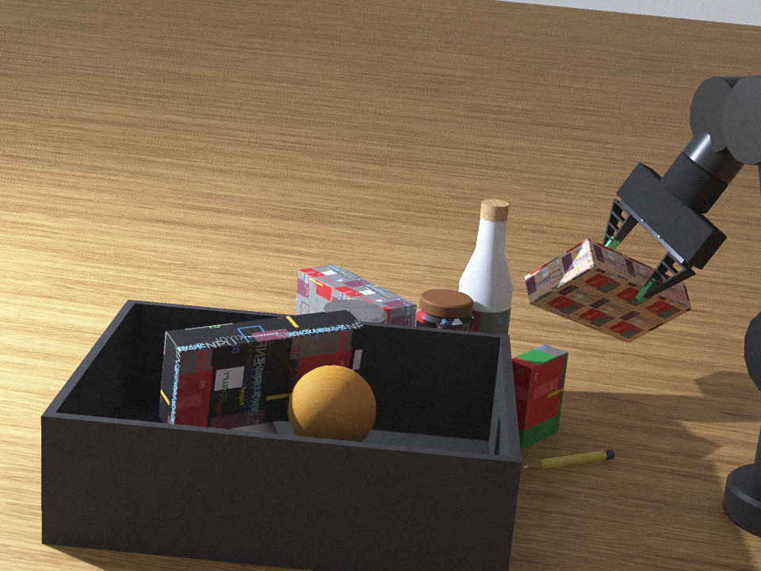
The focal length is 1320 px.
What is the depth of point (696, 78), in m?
3.941
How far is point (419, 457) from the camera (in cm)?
108.6
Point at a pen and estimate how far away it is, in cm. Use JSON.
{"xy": [572, 460], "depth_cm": 135.5}
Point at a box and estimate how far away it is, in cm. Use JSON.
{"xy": [539, 392], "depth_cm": 138.2}
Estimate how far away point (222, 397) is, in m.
1.197
